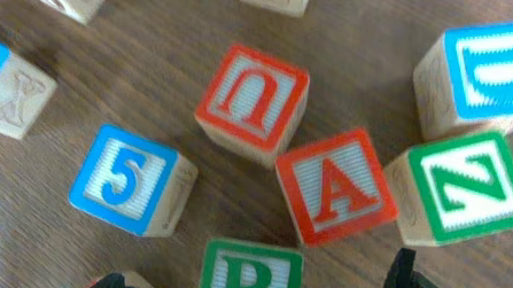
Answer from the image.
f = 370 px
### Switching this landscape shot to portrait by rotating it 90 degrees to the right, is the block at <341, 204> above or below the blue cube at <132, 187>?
Below

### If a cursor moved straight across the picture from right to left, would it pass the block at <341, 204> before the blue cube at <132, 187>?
Yes

